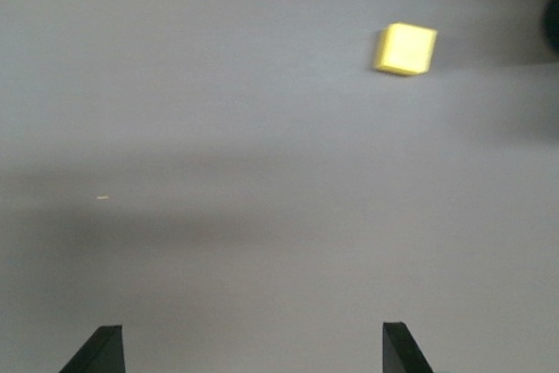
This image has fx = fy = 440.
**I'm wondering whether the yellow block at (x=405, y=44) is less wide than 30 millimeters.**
no

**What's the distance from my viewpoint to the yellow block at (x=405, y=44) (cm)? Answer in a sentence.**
The distance between the lens and the yellow block at (x=405, y=44) is 50.9 centimeters.

